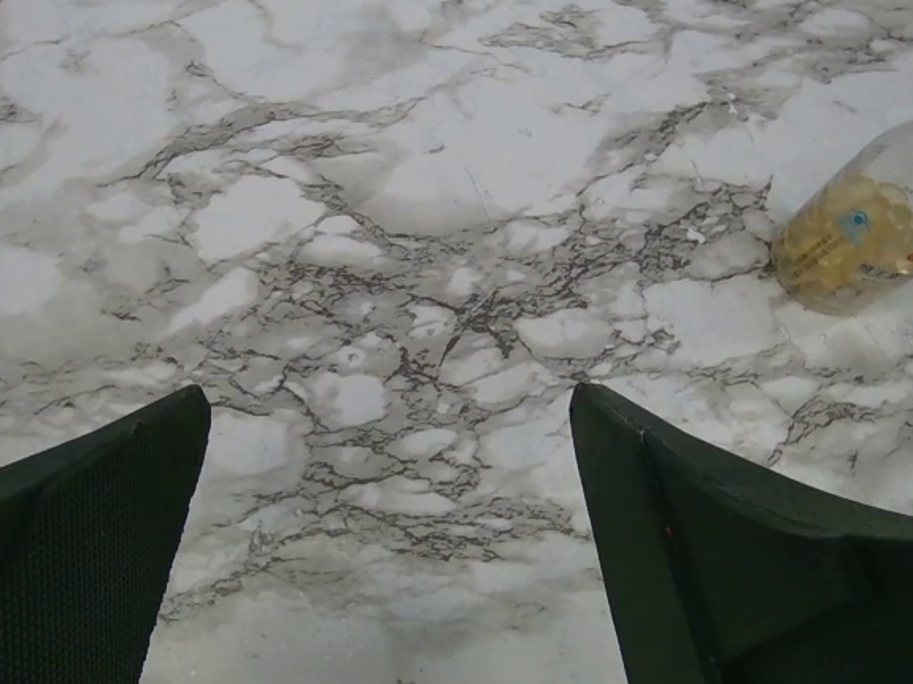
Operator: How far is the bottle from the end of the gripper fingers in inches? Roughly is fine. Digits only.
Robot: 8
